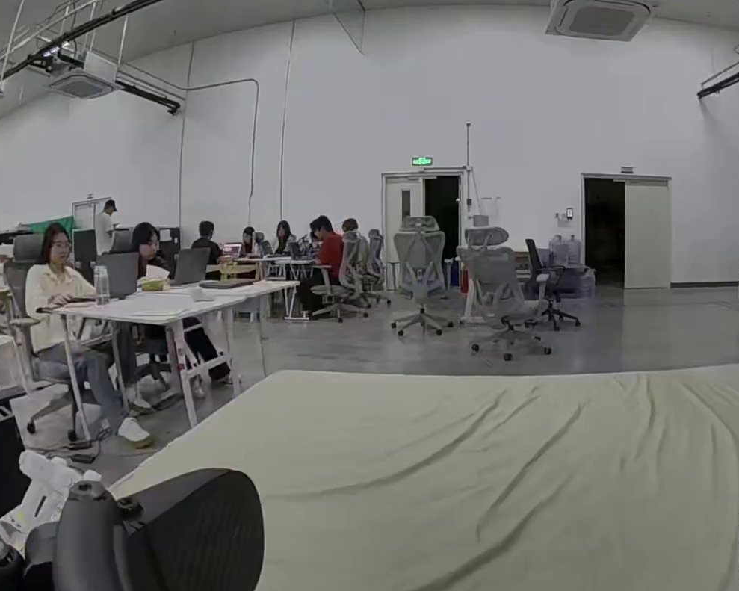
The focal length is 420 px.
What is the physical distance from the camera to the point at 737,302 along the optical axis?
4633 mm

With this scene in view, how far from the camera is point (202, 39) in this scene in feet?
26.516

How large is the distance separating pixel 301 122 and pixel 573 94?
504.7 centimetres

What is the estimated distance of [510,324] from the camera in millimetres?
3371

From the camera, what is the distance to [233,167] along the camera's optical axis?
8.166 m

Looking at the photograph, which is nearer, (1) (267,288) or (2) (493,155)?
(1) (267,288)

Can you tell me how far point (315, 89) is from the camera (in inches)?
296.95

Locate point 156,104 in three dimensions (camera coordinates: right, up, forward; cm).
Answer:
(-509.2, 402.6, 848.7)

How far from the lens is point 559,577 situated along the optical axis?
542mm

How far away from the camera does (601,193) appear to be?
21.553 feet

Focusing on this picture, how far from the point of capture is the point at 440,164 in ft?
23.297

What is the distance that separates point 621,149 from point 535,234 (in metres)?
2.218

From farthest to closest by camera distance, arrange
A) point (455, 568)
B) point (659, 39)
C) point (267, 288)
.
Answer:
1. point (659, 39)
2. point (267, 288)
3. point (455, 568)

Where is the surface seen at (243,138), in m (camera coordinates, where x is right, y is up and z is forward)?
(-2.637, 2.988, 8.042)

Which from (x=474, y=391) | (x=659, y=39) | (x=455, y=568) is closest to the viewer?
(x=455, y=568)

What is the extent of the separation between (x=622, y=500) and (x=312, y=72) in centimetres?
843.5

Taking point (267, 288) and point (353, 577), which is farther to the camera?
point (267, 288)

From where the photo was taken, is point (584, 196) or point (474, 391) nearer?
point (474, 391)

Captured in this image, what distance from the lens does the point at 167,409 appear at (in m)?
2.594

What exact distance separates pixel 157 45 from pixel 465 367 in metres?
9.702

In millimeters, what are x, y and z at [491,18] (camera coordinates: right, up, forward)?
(1912, 5092, 6475)

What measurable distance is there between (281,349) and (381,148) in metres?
4.600

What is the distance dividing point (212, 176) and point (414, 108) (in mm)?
4277
